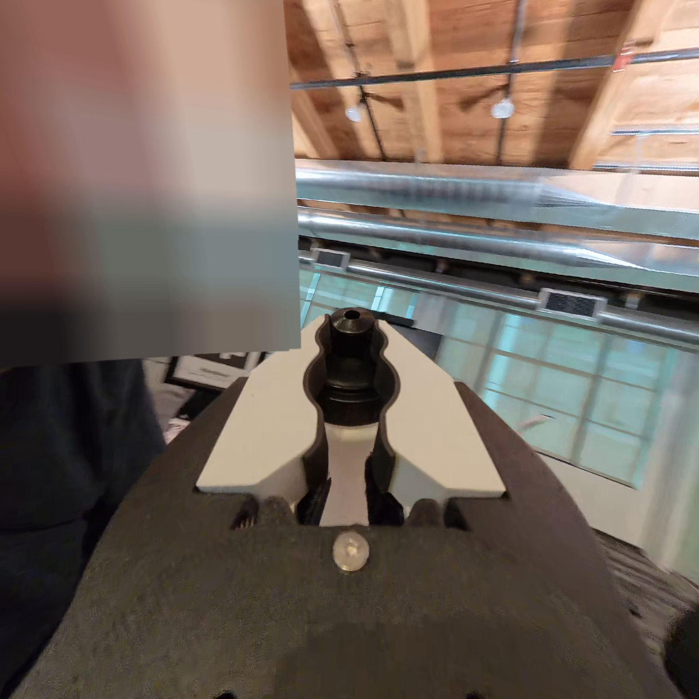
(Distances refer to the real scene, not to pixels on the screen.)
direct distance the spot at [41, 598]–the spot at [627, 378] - 232.7 inches
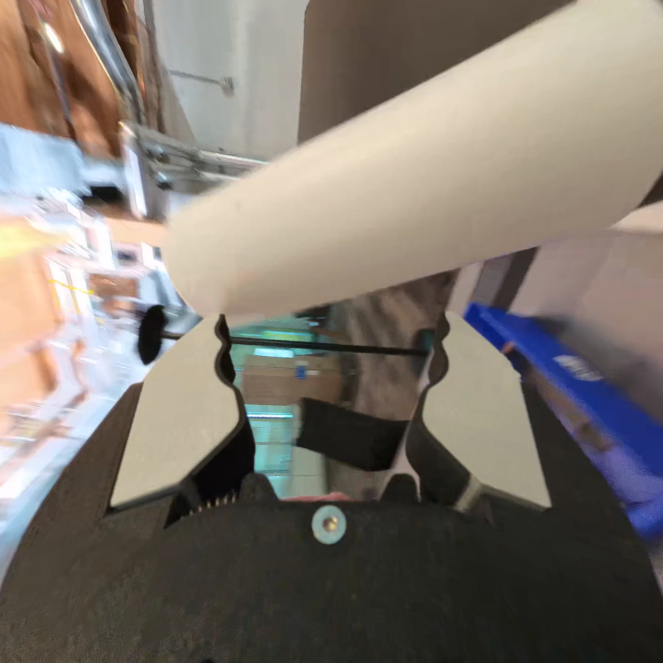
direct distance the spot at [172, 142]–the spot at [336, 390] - 141.3 inches
